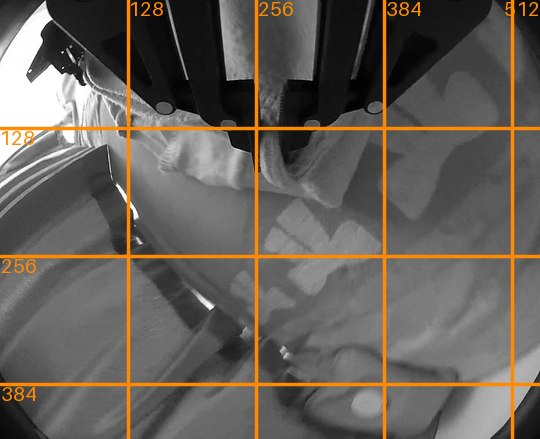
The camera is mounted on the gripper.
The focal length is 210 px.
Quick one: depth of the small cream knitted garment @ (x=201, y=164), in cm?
About 20.3 cm.
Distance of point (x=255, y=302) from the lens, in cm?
About 30.6 cm.
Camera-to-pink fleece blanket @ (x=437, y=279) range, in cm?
About 13.3 cm.
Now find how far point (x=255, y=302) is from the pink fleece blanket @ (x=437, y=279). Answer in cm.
About 25.6 cm.
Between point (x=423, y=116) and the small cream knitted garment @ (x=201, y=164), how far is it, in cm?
About 20.2 cm.
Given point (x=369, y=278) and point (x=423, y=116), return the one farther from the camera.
Point (x=369, y=278).
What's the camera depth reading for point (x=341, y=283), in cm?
About 19.8 cm.
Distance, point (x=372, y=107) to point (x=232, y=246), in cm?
About 23.6 cm.
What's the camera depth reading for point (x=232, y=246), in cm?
About 26.8 cm.
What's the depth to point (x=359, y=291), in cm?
About 19.0 cm.
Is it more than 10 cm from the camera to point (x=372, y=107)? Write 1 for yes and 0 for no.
0
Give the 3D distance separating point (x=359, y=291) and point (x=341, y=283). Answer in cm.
About 2.1 cm.
